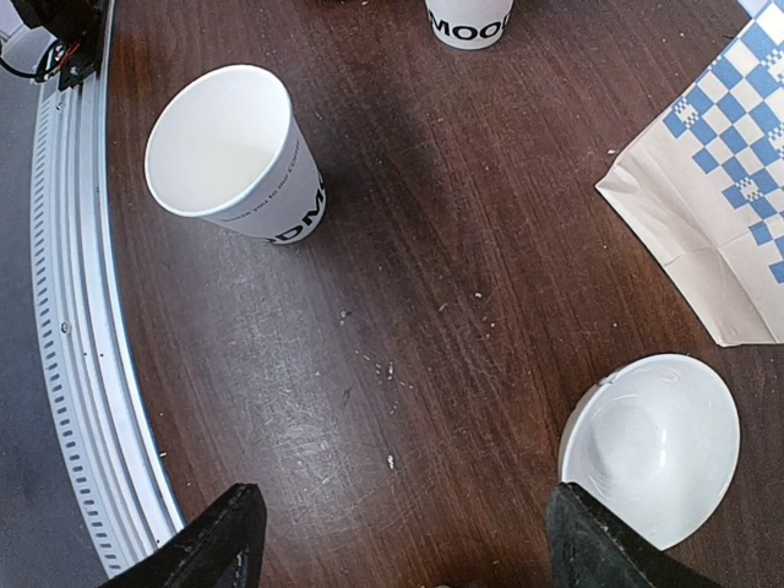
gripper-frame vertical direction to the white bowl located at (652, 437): Down.
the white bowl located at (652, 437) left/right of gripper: Right.
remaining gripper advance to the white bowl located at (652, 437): 10.9 cm.
